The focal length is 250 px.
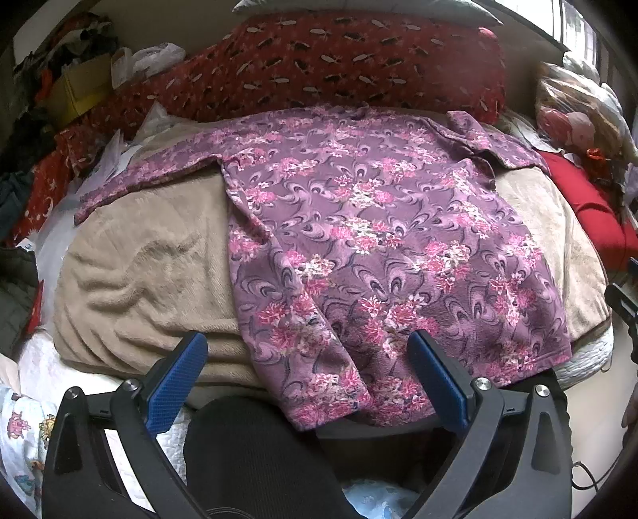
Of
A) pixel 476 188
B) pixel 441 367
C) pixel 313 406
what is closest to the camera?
pixel 441 367

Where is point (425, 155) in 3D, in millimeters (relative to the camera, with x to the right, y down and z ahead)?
(174, -168, 320)

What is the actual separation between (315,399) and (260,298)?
0.297ft

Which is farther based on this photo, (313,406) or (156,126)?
(156,126)

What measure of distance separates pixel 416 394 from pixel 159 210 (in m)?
0.36

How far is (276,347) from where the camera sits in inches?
7.13

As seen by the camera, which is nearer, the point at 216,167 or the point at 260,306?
the point at 260,306

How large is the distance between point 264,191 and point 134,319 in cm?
20.7

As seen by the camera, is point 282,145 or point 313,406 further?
point 282,145

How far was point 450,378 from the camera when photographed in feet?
0.23

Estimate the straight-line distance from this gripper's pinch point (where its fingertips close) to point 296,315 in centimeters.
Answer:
5.5

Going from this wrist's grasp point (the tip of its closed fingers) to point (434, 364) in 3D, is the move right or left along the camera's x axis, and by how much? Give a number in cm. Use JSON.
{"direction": "right", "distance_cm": 4.8}

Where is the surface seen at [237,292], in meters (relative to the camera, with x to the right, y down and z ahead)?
(-0.063, 0.023, 0.200)

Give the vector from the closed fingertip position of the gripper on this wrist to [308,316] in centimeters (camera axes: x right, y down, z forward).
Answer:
(-0.3, 0.4, 5.1)

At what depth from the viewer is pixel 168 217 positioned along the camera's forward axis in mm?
266

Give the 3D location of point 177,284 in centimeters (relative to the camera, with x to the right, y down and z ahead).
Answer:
(-13.5, 1.9, 21.7)

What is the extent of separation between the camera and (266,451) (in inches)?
5.61

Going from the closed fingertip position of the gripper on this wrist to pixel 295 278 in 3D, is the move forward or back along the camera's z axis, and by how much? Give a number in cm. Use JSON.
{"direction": "forward", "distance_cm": 6.3}

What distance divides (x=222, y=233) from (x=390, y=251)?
0.17 m

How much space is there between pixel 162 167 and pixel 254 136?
0.18 metres

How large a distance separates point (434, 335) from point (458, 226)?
11.2 cm

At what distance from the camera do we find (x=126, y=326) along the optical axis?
0.20 meters

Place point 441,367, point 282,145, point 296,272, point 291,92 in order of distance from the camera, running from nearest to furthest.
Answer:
point 441,367 < point 296,272 < point 282,145 < point 291,92

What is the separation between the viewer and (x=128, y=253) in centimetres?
24.3

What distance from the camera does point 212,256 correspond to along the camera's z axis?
0.23m

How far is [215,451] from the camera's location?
0.450 ft

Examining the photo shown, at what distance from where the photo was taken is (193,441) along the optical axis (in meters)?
0.15
